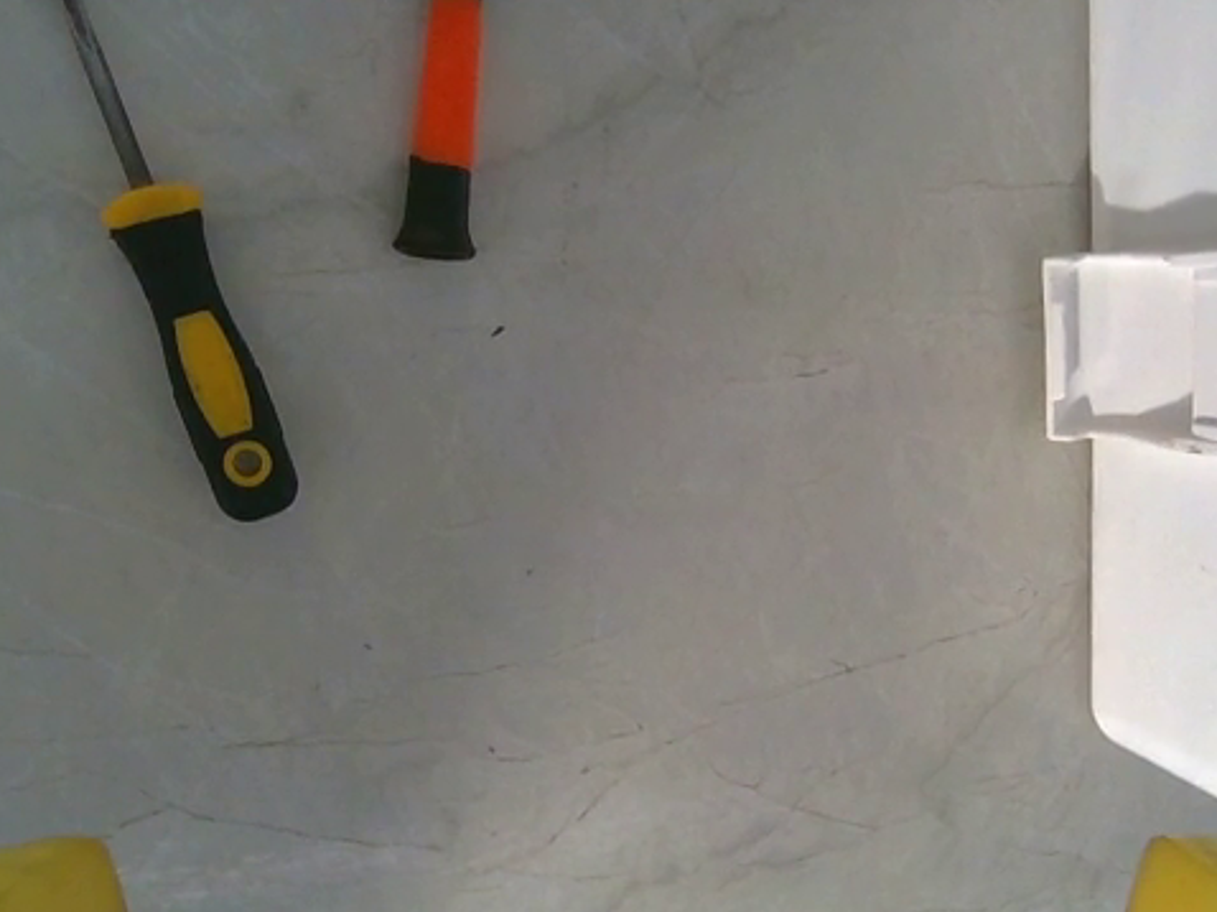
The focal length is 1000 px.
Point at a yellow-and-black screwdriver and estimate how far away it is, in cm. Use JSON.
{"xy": [199, 373], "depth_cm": 17.7}
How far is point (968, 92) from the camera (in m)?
0.24
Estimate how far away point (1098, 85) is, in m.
0.25
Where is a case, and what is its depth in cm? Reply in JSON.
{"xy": [1205, 538], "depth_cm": 24.6}
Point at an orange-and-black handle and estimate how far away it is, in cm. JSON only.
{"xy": [446, 105], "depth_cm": 19.0}
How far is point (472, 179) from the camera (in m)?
0.20
